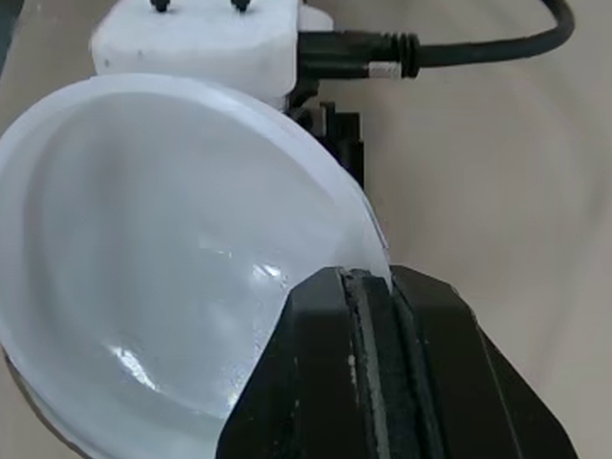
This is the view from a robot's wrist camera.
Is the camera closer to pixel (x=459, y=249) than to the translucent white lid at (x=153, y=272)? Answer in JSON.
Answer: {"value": false}
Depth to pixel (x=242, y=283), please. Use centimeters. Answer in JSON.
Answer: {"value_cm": 12.0}
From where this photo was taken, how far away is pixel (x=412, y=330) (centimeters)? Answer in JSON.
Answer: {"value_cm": 7.2}
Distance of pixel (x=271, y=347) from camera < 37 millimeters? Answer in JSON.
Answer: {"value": false}
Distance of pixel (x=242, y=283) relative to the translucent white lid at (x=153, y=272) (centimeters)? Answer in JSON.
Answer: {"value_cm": 1.7}
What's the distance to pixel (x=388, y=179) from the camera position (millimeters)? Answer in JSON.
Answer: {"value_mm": 249}
